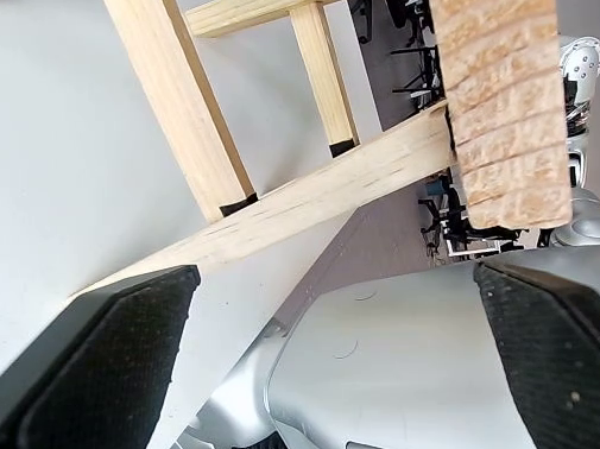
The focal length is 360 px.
Prompt: Which one is farther, camera-wise: the surface at (32, 321) or the surface at (488, 131)?
Response: The surface at (32, 321)

Prompt: What is the distance between the camera and the surface at (158, 331)? Answer in cm.
Response: 8.3 cm

Prompt: For the log: distance between the surface at (488, 131) and the surface at (158, 331)? Answer in cm.
Response: 10.4 cm

Prompt: what is distance of the surface at (273, 408) to the camera
Answer in cm.
Response: 25.9 cm

Prompt: How far is the surface at (310, 387) located from the surface at (273, 408)? Answer in cm.
Response: 3.7 cm

Prompt: How far does the surface at (128, 255) lie from the point of view of this shot? Answer in cm.
Response: 25.2 cm

Prompt: distance camera the surface at (310, 387)
Answer in cm.
Response: 24.4 cm

